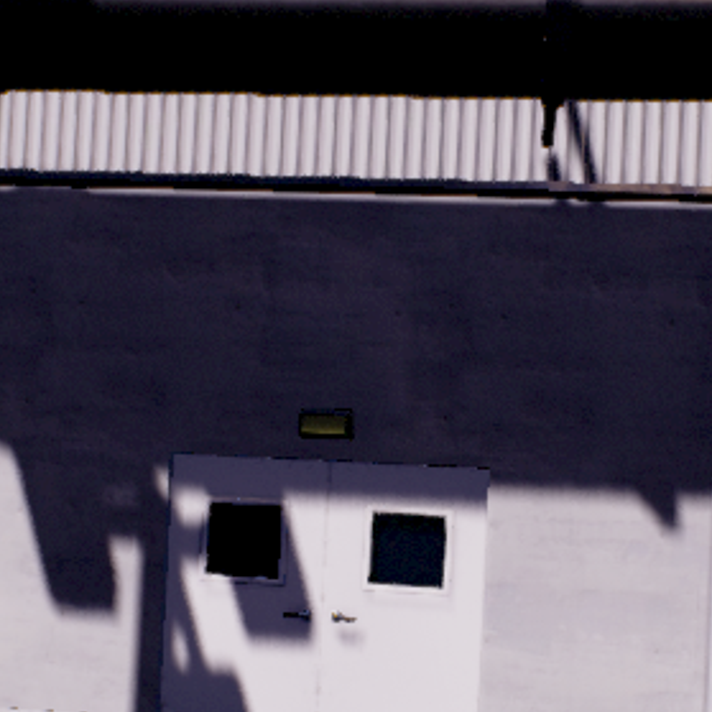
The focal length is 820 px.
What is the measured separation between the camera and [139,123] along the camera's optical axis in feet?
27.4

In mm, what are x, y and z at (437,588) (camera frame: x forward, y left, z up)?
(7335, -781, -2170)

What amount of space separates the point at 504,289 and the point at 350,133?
205cm

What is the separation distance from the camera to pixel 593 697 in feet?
22.5

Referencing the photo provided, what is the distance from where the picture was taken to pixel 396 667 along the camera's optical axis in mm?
7292

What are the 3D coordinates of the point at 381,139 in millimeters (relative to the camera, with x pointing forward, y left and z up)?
(7884, -293, 1971)

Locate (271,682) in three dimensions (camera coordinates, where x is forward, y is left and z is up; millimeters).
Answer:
(7493, 758, -3078)

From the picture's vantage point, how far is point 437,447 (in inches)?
292

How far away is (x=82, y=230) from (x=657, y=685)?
6.81 meters

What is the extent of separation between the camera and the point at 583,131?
7.53m

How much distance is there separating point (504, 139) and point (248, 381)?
326 cm

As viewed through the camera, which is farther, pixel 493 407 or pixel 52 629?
pixel 52 629

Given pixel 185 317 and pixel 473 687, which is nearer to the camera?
pixel 473 687

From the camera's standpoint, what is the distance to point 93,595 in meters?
7.85

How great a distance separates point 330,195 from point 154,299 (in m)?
1.94

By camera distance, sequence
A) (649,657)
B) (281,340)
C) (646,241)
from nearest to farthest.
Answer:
(649,657) → (646,241) → (281,340)

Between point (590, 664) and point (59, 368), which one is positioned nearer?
point (590, 664)

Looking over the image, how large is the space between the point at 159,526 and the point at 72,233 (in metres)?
2.92

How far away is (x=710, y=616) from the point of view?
6634mm

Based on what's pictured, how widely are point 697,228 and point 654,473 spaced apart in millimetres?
2246

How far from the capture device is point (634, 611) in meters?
6.87

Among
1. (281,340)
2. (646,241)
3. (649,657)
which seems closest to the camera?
(649,657)

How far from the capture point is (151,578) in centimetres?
776
